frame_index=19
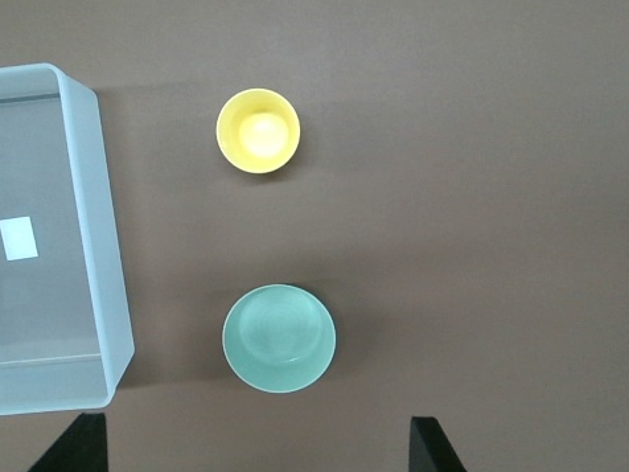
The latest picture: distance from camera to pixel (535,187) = 22 inches
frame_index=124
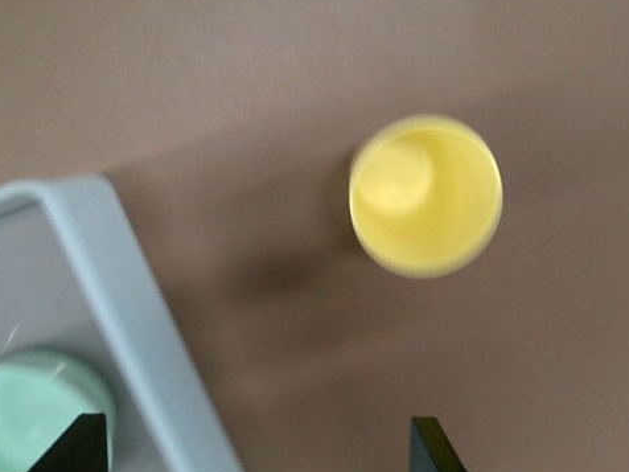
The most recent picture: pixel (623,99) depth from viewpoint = 13 inches
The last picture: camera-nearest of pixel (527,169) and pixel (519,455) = pixel (527,169)
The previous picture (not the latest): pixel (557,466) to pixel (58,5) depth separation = 4 inches
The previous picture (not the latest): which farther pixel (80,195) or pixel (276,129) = pixel (276,129)
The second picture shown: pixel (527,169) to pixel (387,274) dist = 4 inches
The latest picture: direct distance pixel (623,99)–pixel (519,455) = 10 inches
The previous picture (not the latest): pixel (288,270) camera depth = 22 inches
